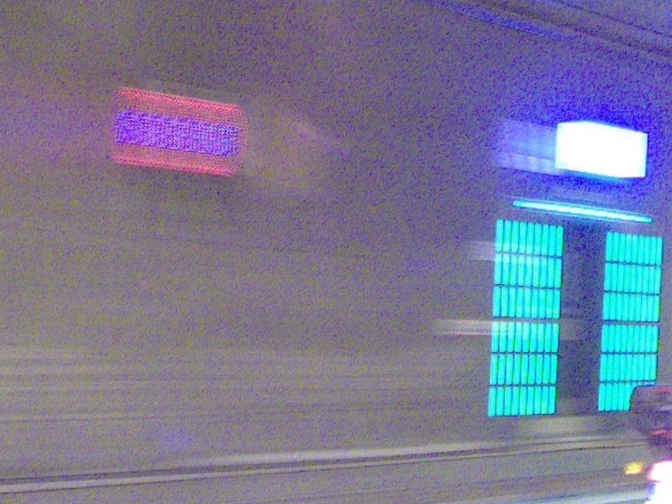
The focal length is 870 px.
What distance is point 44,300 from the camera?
7011 millimetres

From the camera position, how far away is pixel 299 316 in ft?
27.3

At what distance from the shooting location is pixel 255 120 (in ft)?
26.5

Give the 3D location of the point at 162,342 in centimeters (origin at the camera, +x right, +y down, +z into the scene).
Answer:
(-153, 77, 756)

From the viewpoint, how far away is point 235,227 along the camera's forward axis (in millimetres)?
7992

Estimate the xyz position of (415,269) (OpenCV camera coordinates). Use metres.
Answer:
(0.83, 0.18, 9.11)

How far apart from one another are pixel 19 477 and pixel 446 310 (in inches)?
183

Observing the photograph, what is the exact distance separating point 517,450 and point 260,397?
463cm

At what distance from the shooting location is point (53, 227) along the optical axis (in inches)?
278

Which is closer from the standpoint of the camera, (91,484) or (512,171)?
(91,484)

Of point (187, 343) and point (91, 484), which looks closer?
point (91, 484)

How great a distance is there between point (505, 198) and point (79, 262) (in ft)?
16.0

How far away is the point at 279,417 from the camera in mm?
8153

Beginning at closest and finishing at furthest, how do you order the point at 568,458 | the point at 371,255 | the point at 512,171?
the point at 568,458 < the point at 371,255 < the point at 512,171

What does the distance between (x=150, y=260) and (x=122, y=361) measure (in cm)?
87

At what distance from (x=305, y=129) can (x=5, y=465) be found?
3.97 metres

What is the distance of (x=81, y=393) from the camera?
7143 mm

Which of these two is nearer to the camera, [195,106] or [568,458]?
[568,458]

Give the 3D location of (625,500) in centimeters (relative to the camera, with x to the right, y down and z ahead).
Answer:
(136, 112, 401)

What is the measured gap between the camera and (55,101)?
7097 mm

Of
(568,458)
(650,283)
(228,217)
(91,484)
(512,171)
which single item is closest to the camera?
(568,458)

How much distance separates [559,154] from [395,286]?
2828 millimetres

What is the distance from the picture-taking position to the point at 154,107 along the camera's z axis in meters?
7.59
